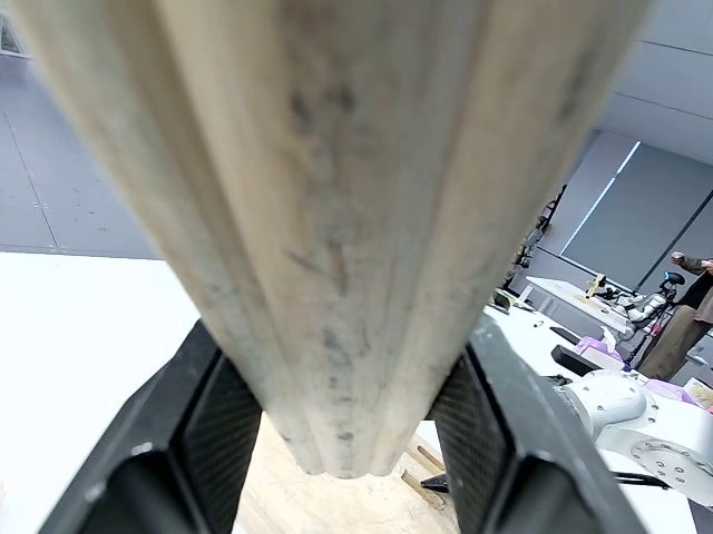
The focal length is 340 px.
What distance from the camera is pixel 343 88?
0.099ft

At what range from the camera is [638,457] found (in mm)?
286

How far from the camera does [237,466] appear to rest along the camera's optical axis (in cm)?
6.8

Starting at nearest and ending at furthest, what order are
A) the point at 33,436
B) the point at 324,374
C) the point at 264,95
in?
the point at 264,95
the point at 324,374
the point at 33,436

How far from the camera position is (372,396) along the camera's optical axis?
0.221 ft

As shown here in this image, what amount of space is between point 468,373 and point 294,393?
3.4 cm

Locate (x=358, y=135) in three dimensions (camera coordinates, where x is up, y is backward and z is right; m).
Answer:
(0.014, -0.033, 0.000)

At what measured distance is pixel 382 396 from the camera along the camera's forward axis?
6.8cm

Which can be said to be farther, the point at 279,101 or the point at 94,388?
the point at 94,388

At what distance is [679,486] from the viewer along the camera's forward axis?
0.27 m

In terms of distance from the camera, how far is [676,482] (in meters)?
0.27

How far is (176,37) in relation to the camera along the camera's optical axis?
29mm

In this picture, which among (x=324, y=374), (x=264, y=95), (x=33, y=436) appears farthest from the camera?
(x=33, y=436)

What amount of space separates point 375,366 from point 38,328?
14.03 inches

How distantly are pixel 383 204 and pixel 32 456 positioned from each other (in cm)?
28.7

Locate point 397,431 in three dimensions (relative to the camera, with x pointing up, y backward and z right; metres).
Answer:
(-0.036, -0.083, 0.010)

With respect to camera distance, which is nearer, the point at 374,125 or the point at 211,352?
the point at 374,125

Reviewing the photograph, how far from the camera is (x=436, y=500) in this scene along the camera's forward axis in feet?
0.98

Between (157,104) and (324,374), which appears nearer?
(157,104)

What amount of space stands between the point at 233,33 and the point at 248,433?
0.07 metres

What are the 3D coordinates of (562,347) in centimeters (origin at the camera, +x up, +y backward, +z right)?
(-16.5, -88.5, 53.9)

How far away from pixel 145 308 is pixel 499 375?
39.9 cm

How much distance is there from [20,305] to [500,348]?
1.310ft
